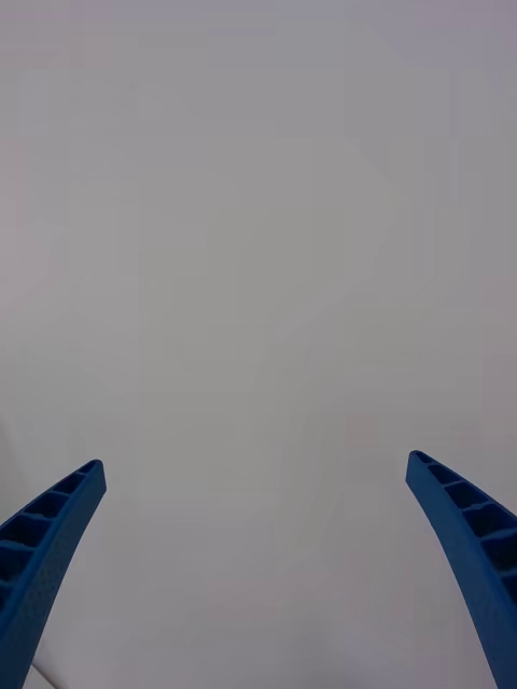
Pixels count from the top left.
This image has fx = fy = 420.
**Question:** camera to the spot at (33, 466) distance pls
Answer in a sentence.
**Answer:** Seen from the camera, the spot at (33, 466) lies at a depth of 0.407 metres.

**Question:** Give the depth of the spot at (215, 158) relative to the camera. Answer in a sentence.
**Answer:** From where the picture was taken, the spot at (215, 158) is about 0.291 metres away.

**Question:** Is the spot at (290, 126) out past 0.62 metres from the camera? Yes or no?
**Answer:** no

**Question:** So how far away from us is the spot at (215, 253) in this picture? Answer in a sentence.
**Answer:** In this image, the depth of the spot at (215, 253) is roughly 0.298 metres.

**Question:** Quick one: depth of the spot at (228, 100)? Answer in a sentence.
**Answer:** The distance from the camera to the spot at (228, 100) comes out to 0.283 metres.

**Question:** Need depth of the spot at (161, 221) from the camera. Answer in a sentence.
**Answer:** The spot at (161, 221) lies at roughly 0.313 metres from the camera.

